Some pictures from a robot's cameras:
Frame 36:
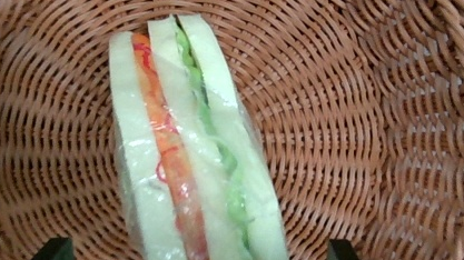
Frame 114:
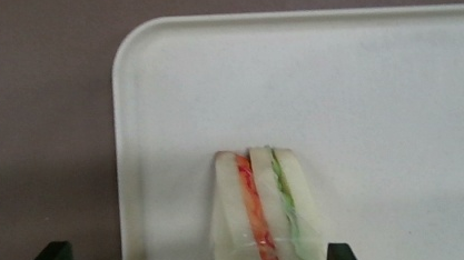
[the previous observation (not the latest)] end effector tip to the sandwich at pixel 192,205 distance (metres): 0.026
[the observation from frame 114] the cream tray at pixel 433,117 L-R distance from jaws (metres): 0.135 to the right
